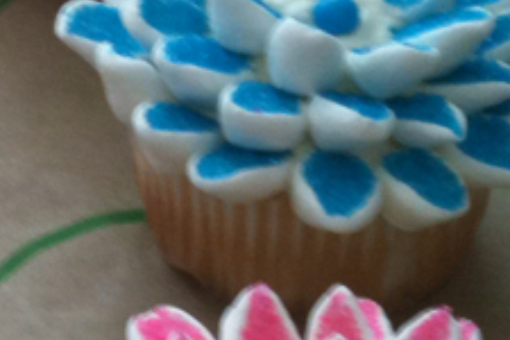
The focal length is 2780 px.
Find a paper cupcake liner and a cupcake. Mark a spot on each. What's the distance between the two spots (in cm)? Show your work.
Paper cupcake liner: pixel (298, 248), depth ≈ 48.3 cm
Cupcake: pixel (325, 82), depth ≈ 46.6 cm
Gap in the image plane ≈ 3.0 cm
Depth gap = 48.3 - 46.6 = 1.7 cm
Distance = √(gap in the image plane² + depth gap²) = √(3.0² + 1.7²) = 3.4 cm
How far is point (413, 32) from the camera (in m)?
0.471
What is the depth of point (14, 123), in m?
0.541
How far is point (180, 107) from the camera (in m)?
0.475
